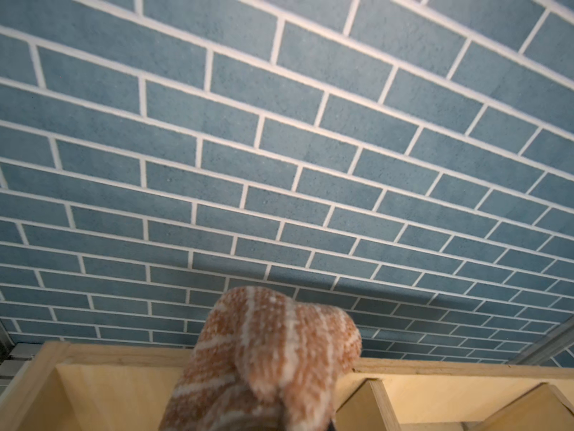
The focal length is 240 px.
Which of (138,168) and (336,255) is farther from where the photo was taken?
(336,255)

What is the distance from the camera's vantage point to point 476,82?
0.270 meters

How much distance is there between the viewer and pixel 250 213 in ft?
1.129

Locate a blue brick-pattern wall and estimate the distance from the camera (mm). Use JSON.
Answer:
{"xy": [289, 149], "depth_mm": 299}

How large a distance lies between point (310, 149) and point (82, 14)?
241mm

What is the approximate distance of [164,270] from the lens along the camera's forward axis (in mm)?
387

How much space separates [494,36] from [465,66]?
31 millimetres

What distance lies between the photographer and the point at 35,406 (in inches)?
4.46

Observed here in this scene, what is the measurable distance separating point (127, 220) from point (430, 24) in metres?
0.414

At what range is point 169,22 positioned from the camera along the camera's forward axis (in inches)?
9.11

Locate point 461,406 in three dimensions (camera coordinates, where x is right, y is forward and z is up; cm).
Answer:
(16.6, 21.6, -16.8)

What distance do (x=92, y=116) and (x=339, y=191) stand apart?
0.297 metres

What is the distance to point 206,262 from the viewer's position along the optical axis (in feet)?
1.265

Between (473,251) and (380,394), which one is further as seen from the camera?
(473,251)

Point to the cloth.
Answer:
(270,358)

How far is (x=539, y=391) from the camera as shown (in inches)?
8.18

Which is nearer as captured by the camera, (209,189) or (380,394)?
(380,394)

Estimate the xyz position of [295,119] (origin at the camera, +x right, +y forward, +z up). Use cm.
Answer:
(1.0, 28.1, 10.2)

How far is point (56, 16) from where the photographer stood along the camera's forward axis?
0.225m
